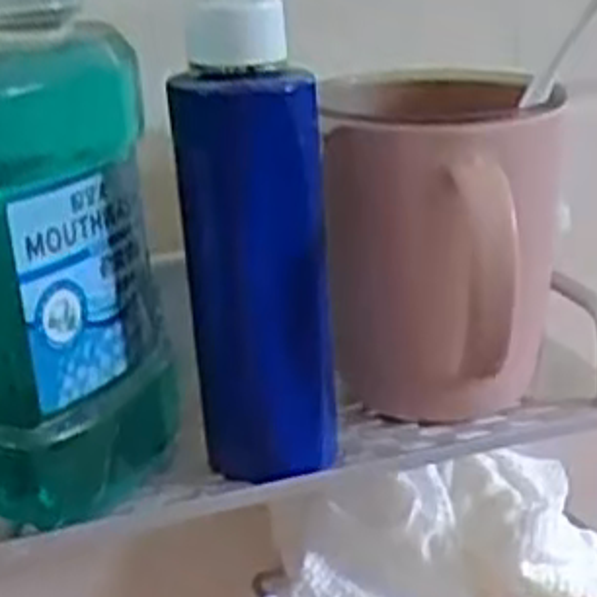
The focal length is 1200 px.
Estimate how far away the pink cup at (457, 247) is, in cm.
42.2
